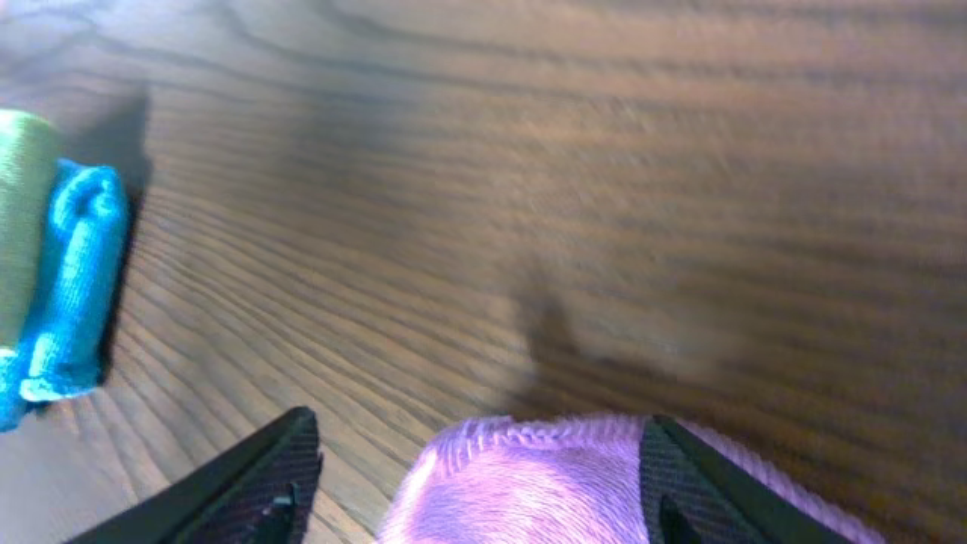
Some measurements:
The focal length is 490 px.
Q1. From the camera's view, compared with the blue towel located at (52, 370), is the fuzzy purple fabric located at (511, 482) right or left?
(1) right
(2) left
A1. (1)

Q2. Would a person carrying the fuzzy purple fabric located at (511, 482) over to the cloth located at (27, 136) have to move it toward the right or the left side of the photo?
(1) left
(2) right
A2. (1)

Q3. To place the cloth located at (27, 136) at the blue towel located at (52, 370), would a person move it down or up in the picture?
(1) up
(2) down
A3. (2)

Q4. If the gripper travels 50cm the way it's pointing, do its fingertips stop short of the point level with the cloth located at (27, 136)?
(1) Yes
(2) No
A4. (2)

